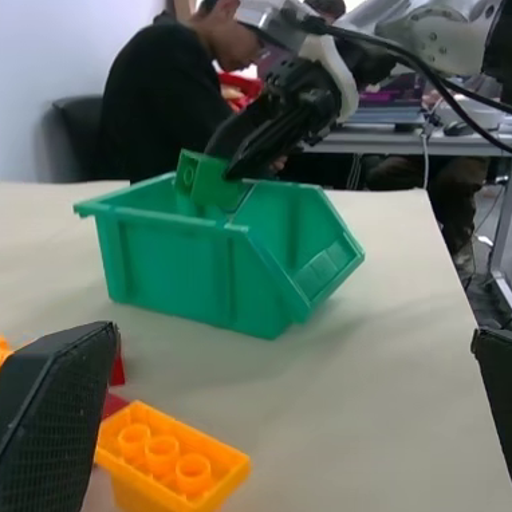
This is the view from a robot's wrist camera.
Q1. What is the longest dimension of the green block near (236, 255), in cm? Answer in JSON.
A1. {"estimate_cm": 20.6}

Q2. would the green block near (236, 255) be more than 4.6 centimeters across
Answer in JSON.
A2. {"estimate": true}

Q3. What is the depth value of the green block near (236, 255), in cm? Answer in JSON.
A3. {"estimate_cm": 34.5}

